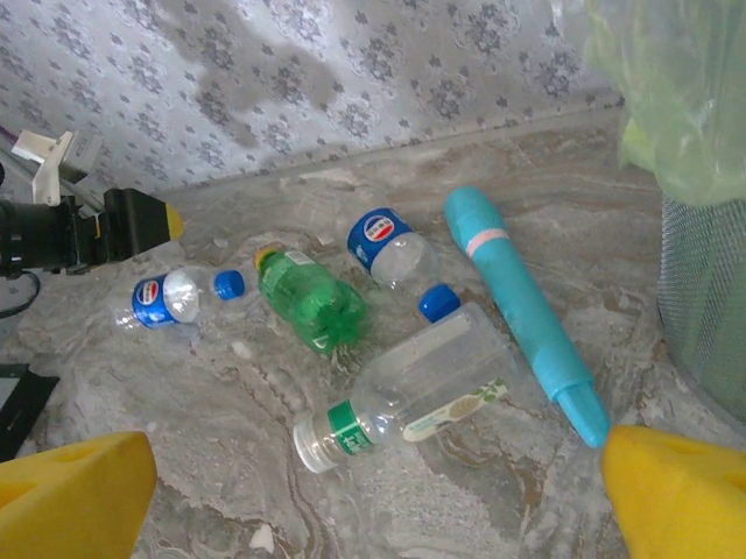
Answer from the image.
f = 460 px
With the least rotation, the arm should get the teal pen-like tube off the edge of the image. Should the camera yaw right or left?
left

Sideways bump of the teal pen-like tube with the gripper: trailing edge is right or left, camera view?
left

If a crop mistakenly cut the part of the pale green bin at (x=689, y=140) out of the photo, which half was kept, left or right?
left

